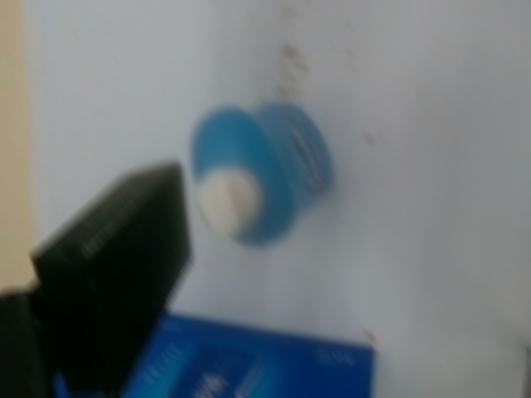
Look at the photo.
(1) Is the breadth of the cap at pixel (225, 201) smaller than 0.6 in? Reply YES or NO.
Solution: NO.
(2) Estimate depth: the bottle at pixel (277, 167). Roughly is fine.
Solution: About 10 in.
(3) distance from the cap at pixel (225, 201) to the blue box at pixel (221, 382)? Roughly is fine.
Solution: About 8 in.
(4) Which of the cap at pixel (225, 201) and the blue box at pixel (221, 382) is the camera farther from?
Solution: The blue box.
